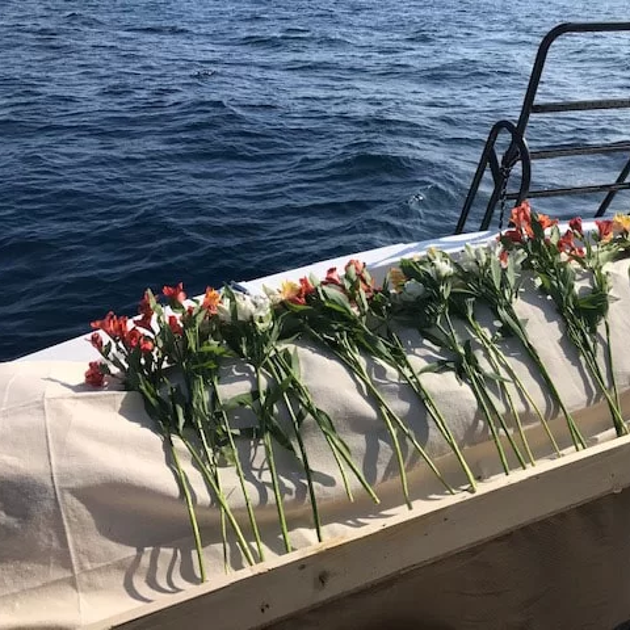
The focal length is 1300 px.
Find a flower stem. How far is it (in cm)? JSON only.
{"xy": [187, 502], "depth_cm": 200.8}
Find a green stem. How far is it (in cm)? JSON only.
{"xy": [239, 473], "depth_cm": 205.8}
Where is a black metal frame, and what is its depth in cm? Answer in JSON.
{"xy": [561, 151], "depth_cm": 346.1}
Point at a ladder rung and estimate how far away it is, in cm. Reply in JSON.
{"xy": [614, 104], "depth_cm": 343.2}
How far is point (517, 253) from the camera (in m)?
2.435
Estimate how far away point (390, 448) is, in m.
2.168
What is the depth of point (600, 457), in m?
2.142
